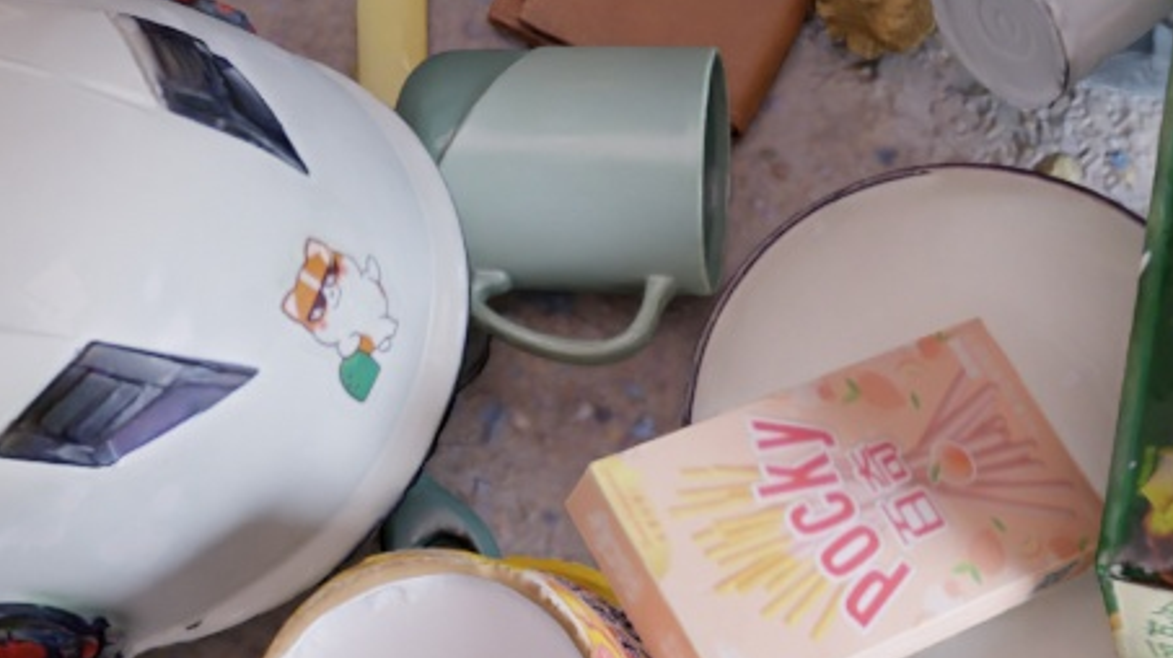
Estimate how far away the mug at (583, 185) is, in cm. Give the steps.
Opposite edges: (395, 107), (727, 107)
Physical size ≈ 11.2 cm
Size in the image = 727 − 395 = 332 px
Focal length ≈ 2380 px
Depth = focal length × physical size / size in the image = 2380 × 11.2 / 332 = 80.3 cm
